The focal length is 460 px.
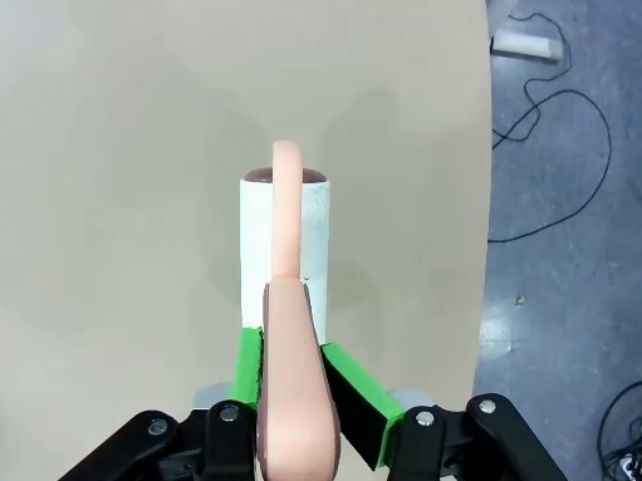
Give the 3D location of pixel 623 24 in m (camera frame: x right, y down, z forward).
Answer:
(0.923, -0.647, 1.055)

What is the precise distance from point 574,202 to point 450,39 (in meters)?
0.995

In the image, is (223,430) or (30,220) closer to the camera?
(223,430)

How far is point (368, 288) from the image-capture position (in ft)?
1.058

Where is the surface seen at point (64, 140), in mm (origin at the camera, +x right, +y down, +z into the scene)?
(-214, -84, 335)

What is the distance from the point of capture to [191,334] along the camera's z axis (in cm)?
33.6

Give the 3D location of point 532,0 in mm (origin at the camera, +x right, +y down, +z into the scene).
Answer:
(604, -676, 1076)

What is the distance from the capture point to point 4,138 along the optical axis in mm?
340

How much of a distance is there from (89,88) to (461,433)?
365mm

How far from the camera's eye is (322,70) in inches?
12.42

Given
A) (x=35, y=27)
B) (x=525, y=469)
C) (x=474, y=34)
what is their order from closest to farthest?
(x=525, y=469) → (x=474, y=34) → (x=35, y=27)

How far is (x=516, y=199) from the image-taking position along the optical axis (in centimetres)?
111.8

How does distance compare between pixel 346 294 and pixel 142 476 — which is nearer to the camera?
pixel 142 476

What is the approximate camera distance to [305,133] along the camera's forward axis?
0.319 meters

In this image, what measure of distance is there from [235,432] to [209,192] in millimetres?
254

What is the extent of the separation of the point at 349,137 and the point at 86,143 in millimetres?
213

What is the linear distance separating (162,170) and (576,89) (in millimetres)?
1179

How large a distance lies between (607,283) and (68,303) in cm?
127.5

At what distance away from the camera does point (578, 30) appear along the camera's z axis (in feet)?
3.513

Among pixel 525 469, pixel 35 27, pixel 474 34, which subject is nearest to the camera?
pixel 525 469

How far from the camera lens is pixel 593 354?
1.120 metres

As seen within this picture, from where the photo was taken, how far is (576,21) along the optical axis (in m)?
1.069

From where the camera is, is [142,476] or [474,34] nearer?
[142,476]
